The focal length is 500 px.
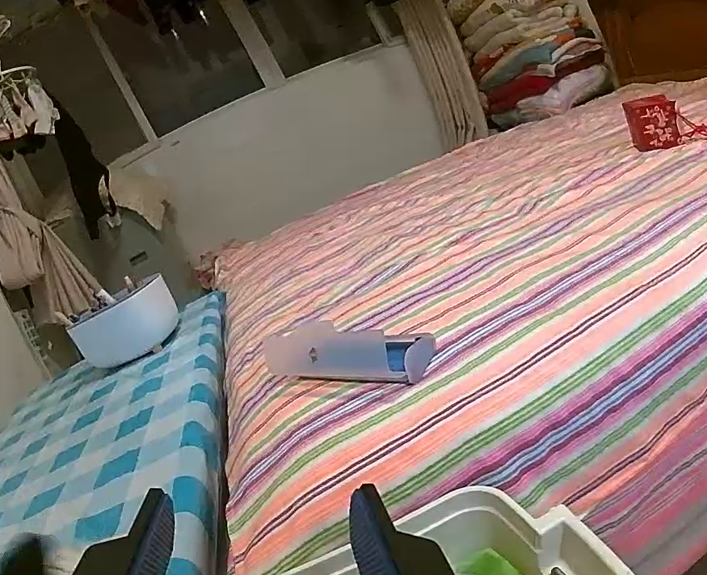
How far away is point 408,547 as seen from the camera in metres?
0.088

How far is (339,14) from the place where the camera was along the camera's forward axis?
2759mm

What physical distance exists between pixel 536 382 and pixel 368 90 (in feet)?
9.209

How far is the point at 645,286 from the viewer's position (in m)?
0.399

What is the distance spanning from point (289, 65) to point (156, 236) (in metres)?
1.377

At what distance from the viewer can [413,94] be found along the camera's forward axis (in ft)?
9.572

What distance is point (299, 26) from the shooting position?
272.7 centimetres

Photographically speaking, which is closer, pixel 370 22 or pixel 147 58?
pixel 147 58

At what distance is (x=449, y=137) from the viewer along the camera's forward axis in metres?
2.892

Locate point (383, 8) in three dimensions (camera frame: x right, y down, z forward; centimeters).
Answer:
(25.9, -175.0, 276.4)

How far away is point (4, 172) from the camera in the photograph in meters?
1.589

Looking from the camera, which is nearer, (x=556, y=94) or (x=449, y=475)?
(x=449, y=475)

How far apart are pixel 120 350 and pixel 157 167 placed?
2064mm

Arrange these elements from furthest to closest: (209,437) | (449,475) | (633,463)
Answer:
(209,437) > (633,463) > (449,475)

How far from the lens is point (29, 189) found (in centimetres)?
190.2

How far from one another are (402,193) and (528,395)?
0.989 meters

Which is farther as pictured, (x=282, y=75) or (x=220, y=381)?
(x=282, y=75)

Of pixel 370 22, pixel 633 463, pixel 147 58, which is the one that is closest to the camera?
pixel 633 463

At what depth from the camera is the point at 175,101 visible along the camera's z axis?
8.577 ft

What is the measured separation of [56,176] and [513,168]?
2024mm

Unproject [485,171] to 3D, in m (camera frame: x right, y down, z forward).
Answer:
(0.326, -0.289, 1.167)

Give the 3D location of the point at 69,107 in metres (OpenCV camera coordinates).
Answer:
(-1.560, -1.113, 2.402)

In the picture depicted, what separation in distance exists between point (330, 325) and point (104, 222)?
6.273 ft
